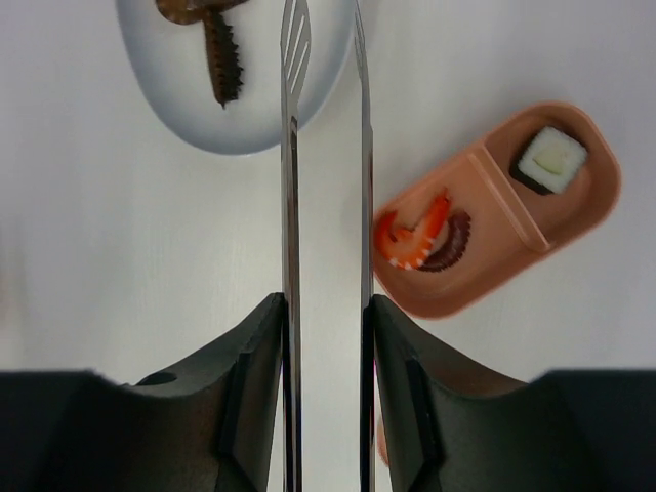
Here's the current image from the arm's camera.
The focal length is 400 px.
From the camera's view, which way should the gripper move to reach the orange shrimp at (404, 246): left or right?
right
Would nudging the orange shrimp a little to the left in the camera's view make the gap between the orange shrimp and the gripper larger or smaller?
smaller
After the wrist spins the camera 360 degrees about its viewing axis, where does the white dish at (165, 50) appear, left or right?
left
